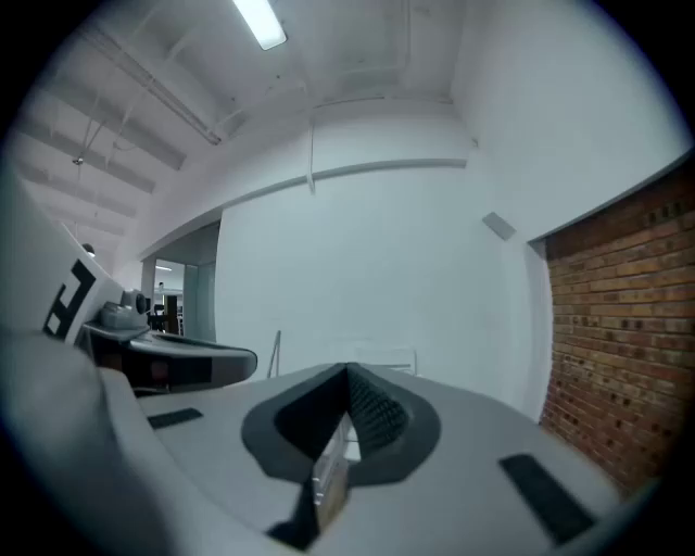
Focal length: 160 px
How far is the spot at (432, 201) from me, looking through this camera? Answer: 1.021 m
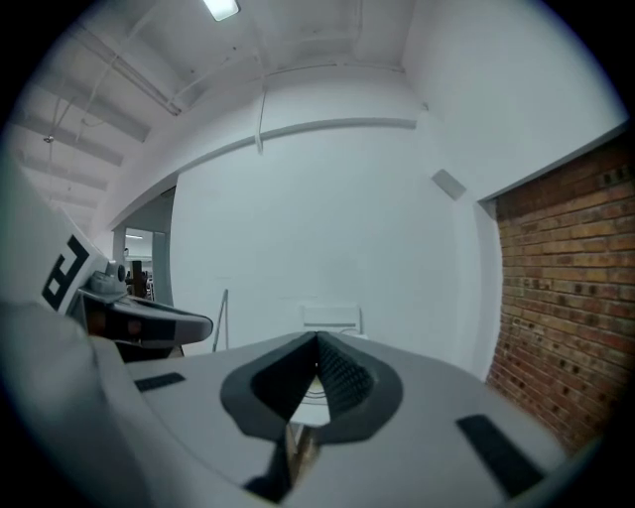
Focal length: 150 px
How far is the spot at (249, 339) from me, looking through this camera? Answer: 0.936 m
